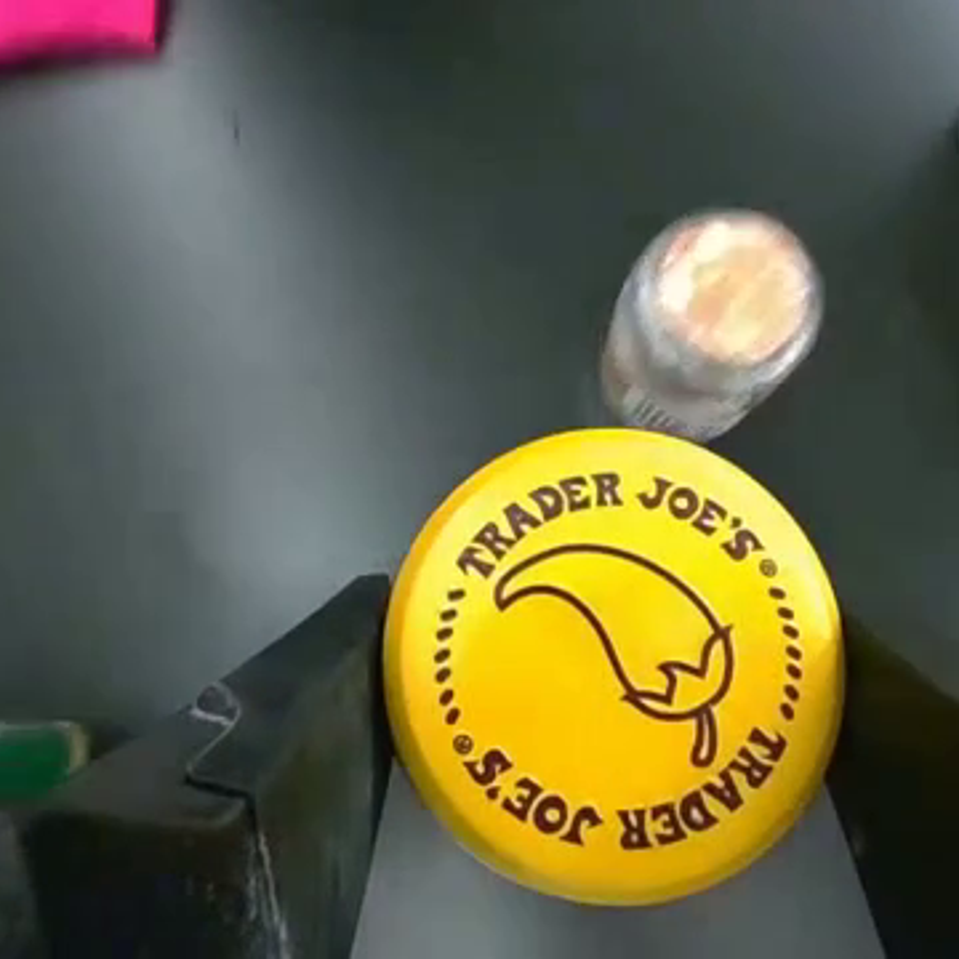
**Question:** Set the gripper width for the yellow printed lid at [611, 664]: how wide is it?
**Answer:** 46 mm

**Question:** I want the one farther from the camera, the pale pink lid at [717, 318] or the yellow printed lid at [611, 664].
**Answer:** the pale pink lid

